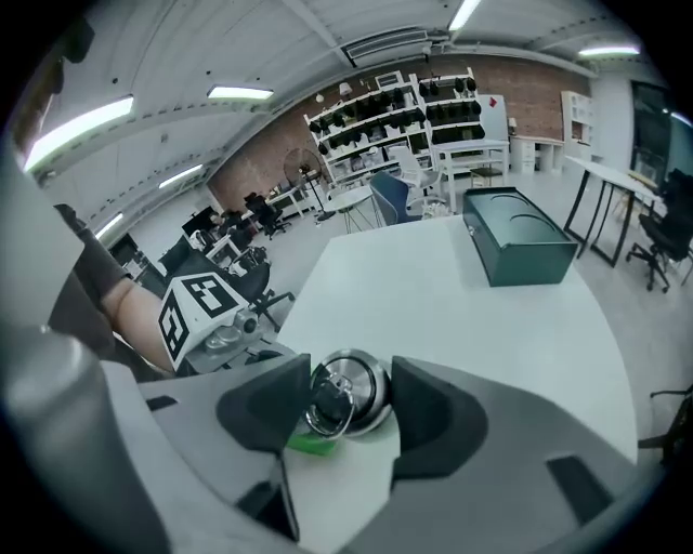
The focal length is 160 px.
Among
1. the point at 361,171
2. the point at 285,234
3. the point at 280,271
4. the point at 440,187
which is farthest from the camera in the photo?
the point at 285,234

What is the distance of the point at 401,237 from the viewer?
0.413 meters

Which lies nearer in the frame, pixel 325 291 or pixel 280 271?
pixel 325 291

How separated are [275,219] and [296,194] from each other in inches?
34.56

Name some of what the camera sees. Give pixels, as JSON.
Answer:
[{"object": "teal box", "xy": [519, 249]}, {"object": "cloth", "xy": [309, 444]}]

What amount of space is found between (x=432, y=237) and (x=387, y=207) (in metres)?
0.535

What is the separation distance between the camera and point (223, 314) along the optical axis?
5.63 inches

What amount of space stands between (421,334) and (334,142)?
358.7 centimetres

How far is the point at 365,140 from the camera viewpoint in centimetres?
245.6

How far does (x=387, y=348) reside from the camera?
22.6cm

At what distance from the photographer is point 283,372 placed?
7.1 centimetres

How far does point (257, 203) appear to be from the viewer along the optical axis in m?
3.483

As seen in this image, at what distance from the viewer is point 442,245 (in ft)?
1.099

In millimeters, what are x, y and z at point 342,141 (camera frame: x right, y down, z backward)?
(-157, -2566, -2546)

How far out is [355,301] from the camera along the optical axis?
31.5 centimetres

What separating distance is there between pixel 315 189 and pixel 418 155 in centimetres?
224.9

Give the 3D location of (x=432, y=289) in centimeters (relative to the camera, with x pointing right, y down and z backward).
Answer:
(14.2, 2.1, -26.7)

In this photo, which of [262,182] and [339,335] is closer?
[339,335]
